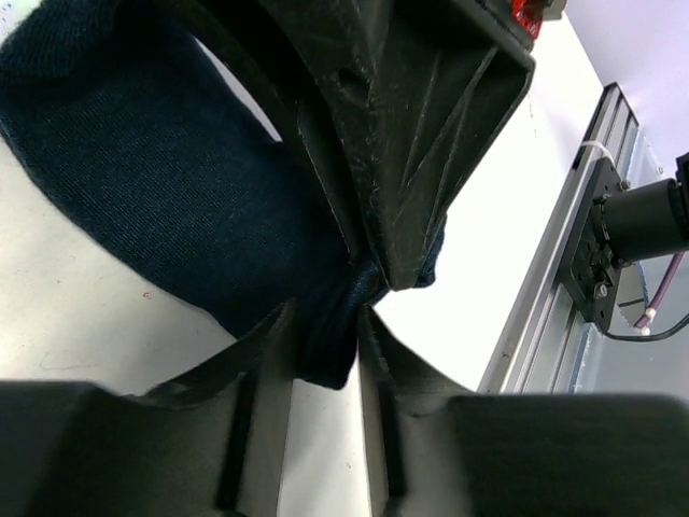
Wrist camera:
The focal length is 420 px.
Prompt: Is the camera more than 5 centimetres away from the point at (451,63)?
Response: Yes.

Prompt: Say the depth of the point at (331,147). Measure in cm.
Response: 12.0 centimetres, roughly.

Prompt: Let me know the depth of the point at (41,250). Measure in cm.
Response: Maybe 12.8 centimetres.

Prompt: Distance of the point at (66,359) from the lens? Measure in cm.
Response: 12.6 centimetres or so.

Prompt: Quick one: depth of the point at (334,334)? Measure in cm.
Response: I'd estimate 14.0 centimetres.

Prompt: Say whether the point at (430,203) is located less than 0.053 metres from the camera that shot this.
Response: No.

